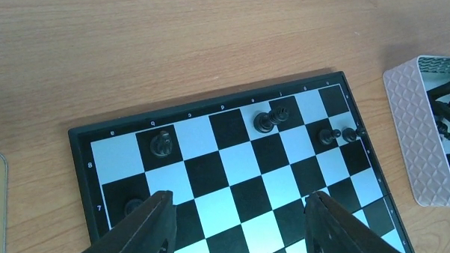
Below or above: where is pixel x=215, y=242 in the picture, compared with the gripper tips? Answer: Below
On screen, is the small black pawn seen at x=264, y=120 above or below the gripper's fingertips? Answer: Above
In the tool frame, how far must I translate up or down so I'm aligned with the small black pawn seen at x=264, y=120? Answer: Down: 5.3 centimetres
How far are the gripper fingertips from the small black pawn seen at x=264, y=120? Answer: About 17.1 centimetres
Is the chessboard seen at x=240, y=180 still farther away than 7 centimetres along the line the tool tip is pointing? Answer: Yes
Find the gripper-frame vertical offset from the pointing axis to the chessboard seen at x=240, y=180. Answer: Down: 9.4 centimetres
